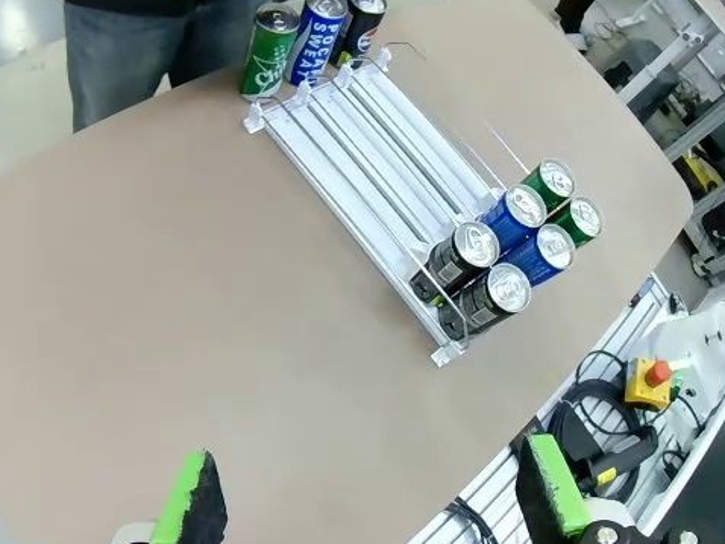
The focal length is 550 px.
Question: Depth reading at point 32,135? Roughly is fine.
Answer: About 58 in

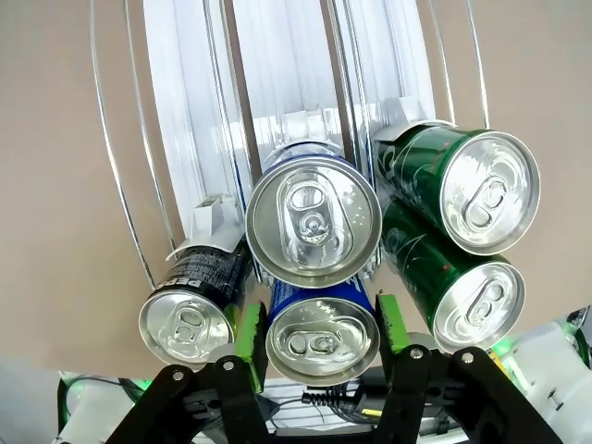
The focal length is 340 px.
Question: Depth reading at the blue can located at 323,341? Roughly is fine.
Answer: About 5 in

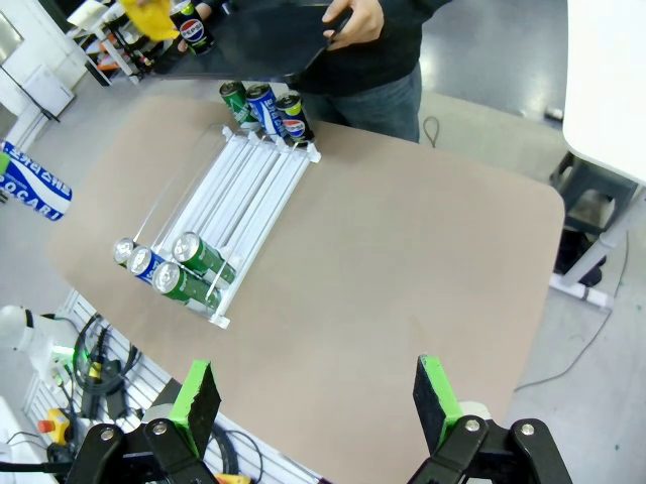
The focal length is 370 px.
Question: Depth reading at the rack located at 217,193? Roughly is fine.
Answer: About 29 in

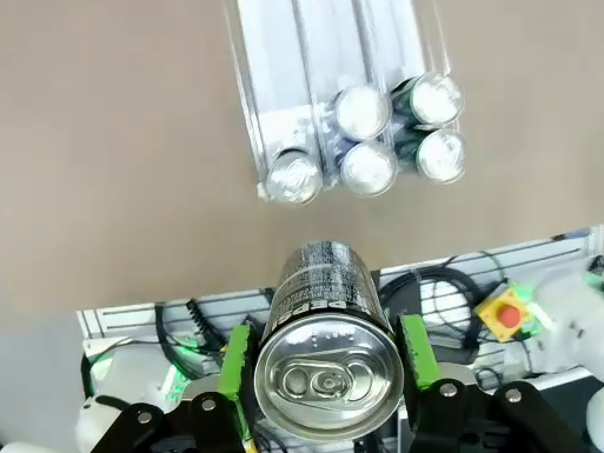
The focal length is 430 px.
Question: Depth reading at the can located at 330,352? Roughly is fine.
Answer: About 5 in

